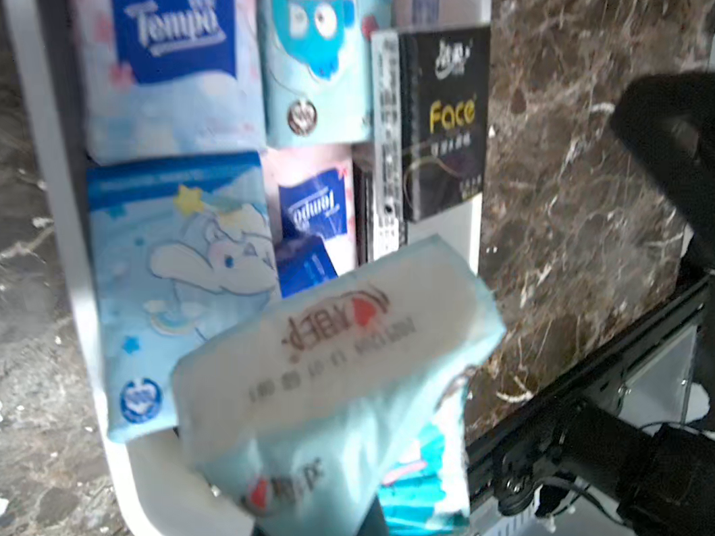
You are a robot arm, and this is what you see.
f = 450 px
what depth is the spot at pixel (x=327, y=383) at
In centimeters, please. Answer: 7.1 cm.
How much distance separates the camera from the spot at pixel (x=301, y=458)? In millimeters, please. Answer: 66 mm.
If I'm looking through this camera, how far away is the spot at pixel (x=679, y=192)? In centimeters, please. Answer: 10.9 cm.
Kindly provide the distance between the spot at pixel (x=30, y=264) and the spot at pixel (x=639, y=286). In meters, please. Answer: 0.528 m.
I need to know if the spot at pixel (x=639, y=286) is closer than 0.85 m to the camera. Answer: Yep.
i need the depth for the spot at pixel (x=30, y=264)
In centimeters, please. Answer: 16.4 cm.
